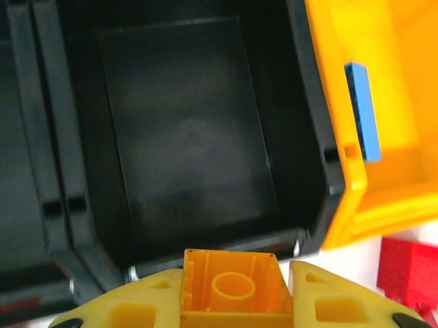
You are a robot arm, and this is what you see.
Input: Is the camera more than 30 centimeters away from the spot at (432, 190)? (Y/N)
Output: N.
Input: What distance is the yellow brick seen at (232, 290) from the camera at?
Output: Approximately 7.8 centimeters.
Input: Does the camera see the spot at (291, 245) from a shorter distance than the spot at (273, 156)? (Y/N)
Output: Y.
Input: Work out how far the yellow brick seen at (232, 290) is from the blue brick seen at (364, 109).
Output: Approximately 15.7 centimeters.
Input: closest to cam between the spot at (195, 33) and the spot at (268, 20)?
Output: The spot at (268, 20).
